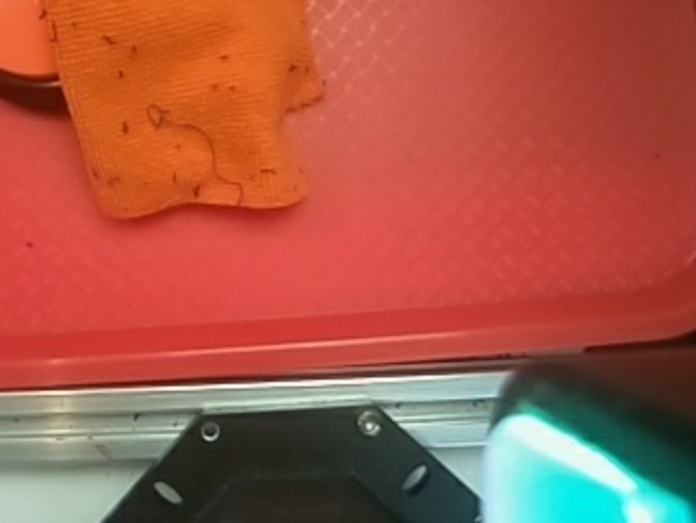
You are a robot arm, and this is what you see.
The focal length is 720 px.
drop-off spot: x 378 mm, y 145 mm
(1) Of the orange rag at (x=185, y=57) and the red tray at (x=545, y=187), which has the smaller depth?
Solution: the orange rag
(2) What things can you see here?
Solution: Orange cloth, red tray, metal rail, black plate with screws, glowing teal object
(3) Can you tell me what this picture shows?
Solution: An orange ribbed cloth dotted with dark bits of lint lies on a red tray, with a metal rail and black gripper parts along the bottom.
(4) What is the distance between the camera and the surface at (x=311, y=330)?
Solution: around 28.1cm
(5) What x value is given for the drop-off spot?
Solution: 378 mm
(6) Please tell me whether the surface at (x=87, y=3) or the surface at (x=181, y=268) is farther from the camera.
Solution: the surface at (x=181, y=268)
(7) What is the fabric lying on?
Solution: It is lying on a red tray with a textured surface and a raised rim.
